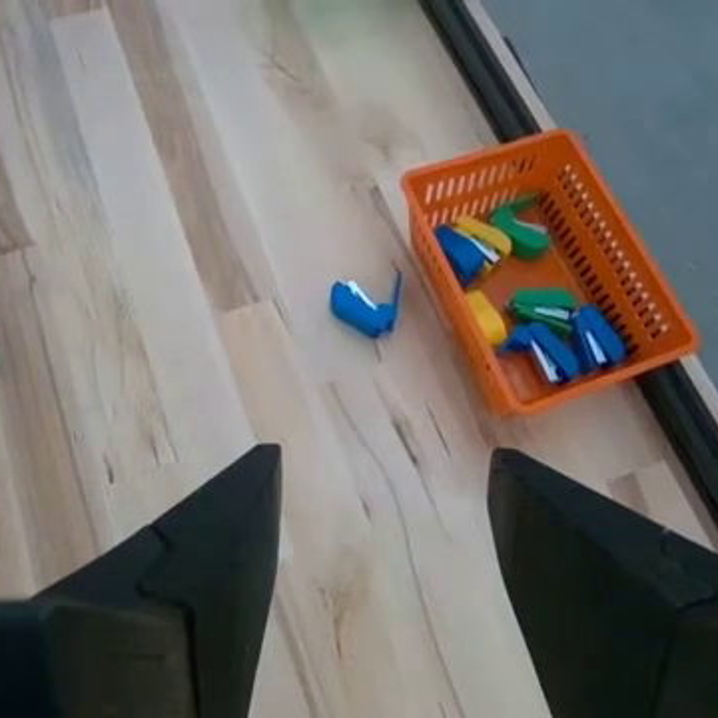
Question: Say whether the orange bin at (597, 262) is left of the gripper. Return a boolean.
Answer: false

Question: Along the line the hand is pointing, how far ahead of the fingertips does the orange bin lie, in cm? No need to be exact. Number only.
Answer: 29

